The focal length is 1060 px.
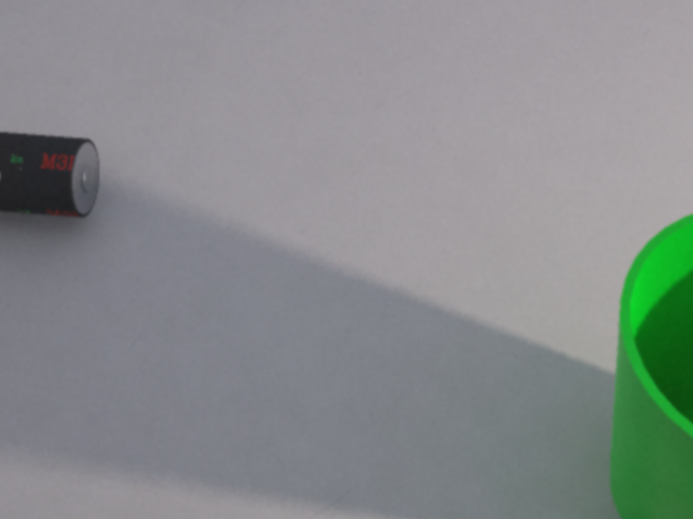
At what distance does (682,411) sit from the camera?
38.3 cm

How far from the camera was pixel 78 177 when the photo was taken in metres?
0.437

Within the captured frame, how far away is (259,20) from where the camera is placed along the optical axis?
524mm

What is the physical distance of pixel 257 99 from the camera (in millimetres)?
492

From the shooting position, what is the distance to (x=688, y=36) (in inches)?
19.97

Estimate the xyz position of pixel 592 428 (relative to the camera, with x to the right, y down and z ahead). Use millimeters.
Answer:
(90, 62, 386)

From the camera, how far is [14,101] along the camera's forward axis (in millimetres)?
497

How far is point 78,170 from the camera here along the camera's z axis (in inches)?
17.18

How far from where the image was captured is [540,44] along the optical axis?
507 millimetres

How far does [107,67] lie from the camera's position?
20.00 inches

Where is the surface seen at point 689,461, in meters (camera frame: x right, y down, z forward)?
(0.092, 0.055, 0.281)
